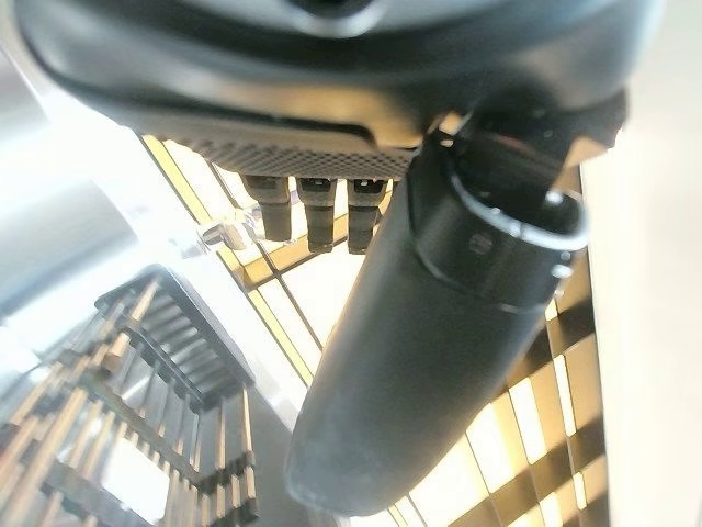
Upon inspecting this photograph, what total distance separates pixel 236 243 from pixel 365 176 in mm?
407

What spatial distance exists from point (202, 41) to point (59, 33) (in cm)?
1.9

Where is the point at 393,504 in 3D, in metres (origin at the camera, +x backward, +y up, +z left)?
(-0.082, -0.056, -0.007)

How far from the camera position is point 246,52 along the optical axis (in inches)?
1.85

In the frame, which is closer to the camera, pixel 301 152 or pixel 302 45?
pixel 302 45

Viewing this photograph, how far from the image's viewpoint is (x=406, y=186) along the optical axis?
5.9 centimetres

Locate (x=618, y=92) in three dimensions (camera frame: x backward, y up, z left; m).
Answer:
(-0.054, 0.030, -0.041)

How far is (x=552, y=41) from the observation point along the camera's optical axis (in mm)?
45

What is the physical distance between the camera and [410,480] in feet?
0.249

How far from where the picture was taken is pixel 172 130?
0.061 m

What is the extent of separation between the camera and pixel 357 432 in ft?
0.234

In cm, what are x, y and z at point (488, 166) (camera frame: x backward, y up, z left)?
(-5.6, 1.9, -2.1)

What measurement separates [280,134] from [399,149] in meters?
0.024

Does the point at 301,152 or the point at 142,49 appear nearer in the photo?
the point at 142,49

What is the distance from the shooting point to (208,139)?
66 mm

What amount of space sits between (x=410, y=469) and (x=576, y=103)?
0.077 meters

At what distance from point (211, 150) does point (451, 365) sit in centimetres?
6.7

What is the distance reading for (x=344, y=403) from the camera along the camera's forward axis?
0.069 meters

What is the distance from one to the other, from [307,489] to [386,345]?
0.050 meters

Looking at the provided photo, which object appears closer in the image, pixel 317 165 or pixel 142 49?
pixel 142 49

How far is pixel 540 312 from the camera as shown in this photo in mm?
58
